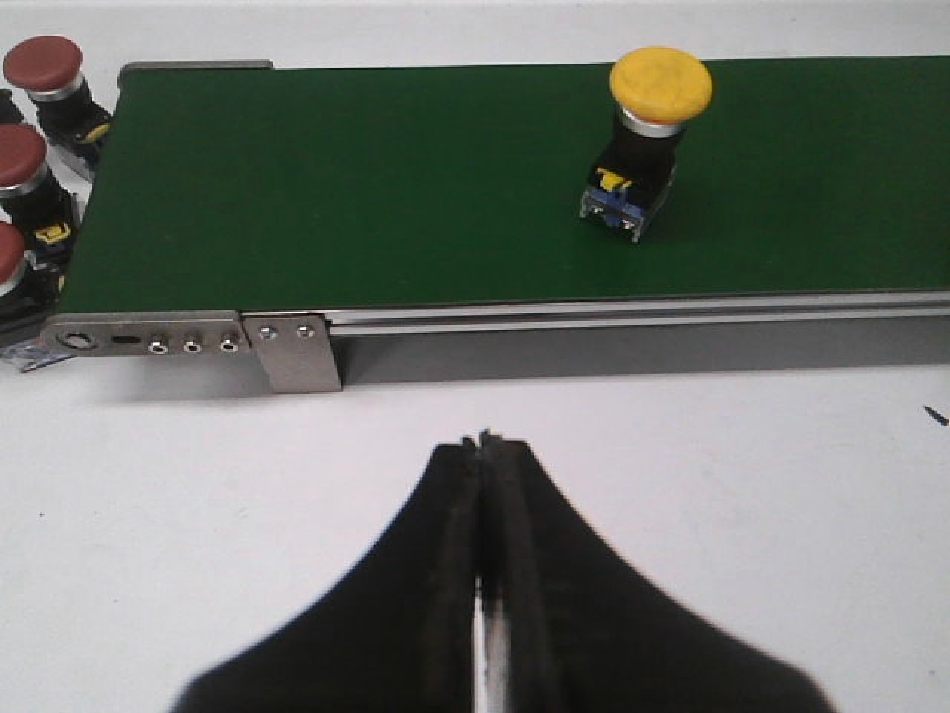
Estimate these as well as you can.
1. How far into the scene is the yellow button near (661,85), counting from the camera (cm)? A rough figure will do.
28
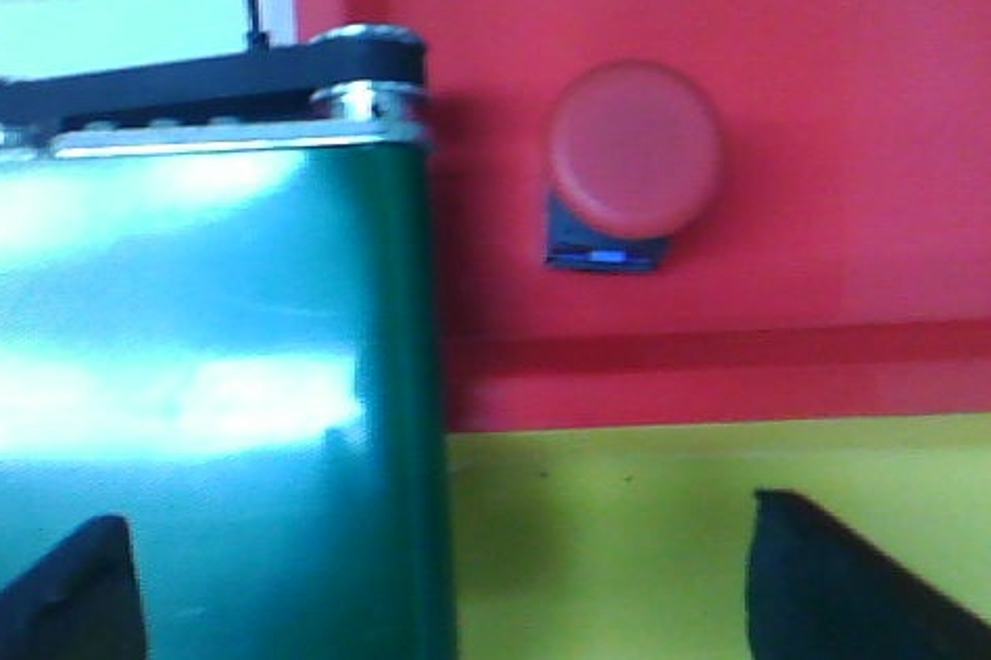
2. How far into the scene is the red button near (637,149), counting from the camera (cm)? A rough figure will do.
21
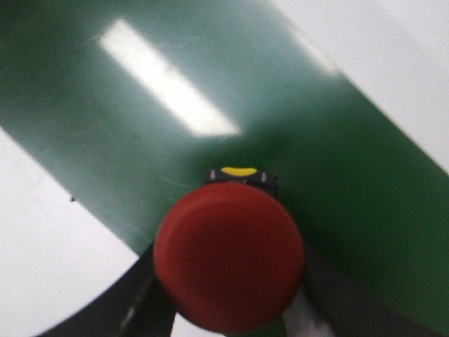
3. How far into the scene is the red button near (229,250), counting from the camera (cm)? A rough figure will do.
8
